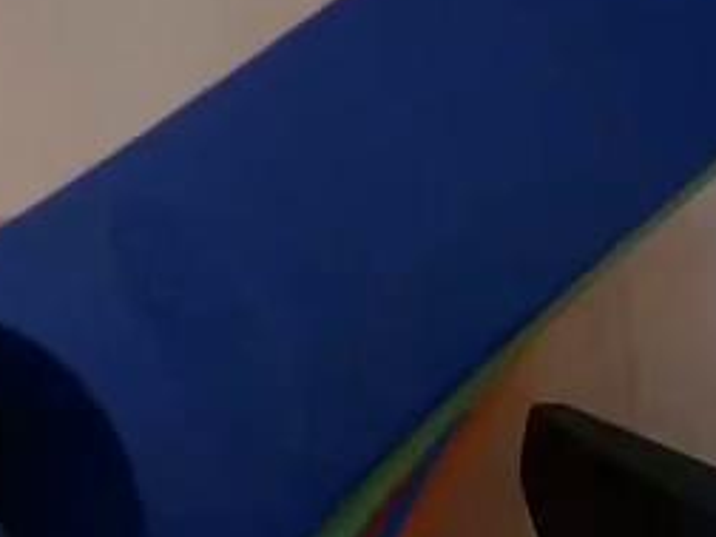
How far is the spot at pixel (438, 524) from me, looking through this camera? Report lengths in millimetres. 141 mm
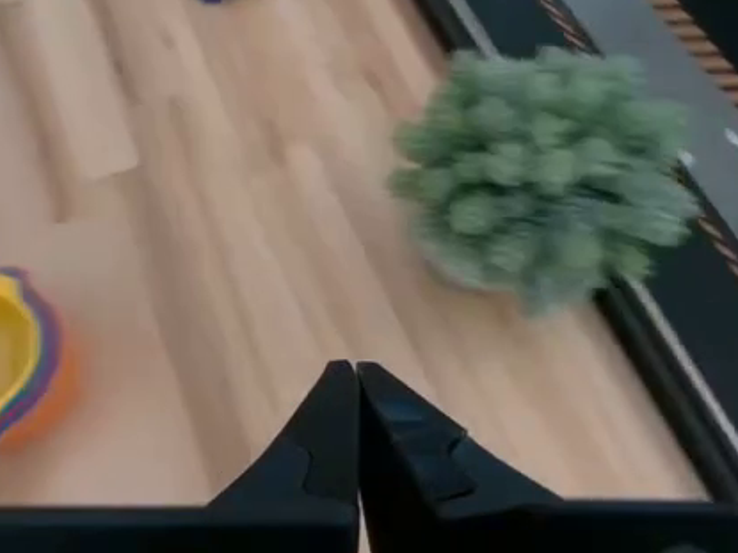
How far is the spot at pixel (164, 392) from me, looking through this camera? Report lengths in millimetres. 328 mm
